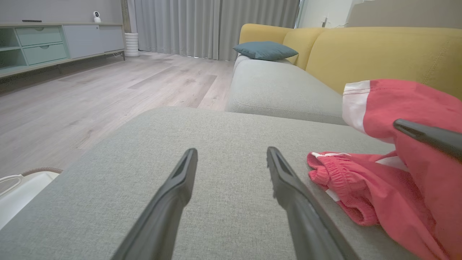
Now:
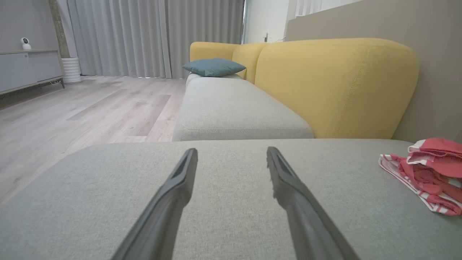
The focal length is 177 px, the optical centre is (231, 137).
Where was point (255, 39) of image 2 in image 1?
[311, 23]
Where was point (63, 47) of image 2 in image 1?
[126, 22]
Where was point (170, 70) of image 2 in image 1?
[218, 51]
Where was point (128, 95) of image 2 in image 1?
[178, 72]
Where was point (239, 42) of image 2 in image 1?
[292, 26]
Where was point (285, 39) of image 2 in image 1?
[347, 25]
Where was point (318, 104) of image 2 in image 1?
hidden
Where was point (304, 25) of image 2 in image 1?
[373, 10]
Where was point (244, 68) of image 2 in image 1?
[296, 54]
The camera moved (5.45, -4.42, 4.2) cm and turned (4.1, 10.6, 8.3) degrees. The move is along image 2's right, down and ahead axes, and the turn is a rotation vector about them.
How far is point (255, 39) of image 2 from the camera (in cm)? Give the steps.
In image 1: (311, 23)
Lens distortion: small
Corrected for the turn = (311, 23) rotated by (-4.1, -10.6, -8.3) degrees = (257, 39)
Disparity in x = 257 - 255 = 2 px, too small to triangulate
Estimated depth ≈ 257.9 cm
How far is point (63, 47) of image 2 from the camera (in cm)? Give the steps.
In image 1: (126, 22)
Lens distortion: too large to triangulate
Estimated depth ≈ 247.2 cm
